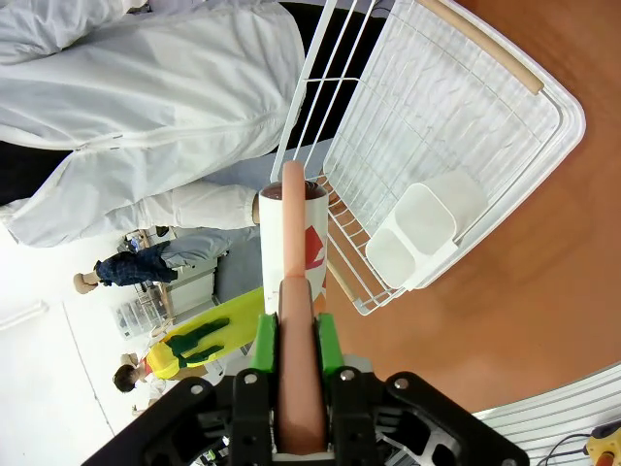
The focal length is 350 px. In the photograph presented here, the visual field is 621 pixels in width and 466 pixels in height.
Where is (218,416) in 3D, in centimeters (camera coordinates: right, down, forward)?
(-3.2, 6.1, 11.0)

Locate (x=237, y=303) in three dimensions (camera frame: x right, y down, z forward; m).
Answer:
(-0.670, 0.574, 3.109)

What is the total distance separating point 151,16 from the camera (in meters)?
0.442

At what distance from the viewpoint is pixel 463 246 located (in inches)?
20.12

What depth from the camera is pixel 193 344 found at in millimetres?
2773

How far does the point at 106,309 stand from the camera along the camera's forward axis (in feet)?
16.683

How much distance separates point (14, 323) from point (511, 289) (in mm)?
6120

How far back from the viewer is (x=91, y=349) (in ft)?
14.855

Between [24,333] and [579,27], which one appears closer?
[579,27]

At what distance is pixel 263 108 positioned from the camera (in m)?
0.623

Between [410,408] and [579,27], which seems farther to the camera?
[579,27]

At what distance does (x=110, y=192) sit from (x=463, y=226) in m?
0.560

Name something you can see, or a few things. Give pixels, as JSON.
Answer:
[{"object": "lint roller", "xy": [291, 242]}]

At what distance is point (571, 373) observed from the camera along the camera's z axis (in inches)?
15.53

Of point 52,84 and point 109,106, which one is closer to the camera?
point 52,84

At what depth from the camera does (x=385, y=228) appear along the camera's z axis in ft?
1.447

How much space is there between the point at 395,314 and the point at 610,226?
494 mm

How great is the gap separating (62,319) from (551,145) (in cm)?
603.8
